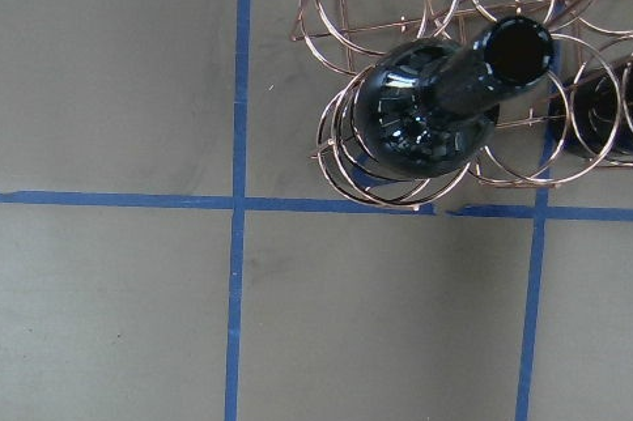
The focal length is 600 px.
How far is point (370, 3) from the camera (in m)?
0.46
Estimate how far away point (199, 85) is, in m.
0.46
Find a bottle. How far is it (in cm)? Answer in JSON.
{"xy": [427, 101], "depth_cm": 28.4}
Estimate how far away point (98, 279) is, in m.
0.48
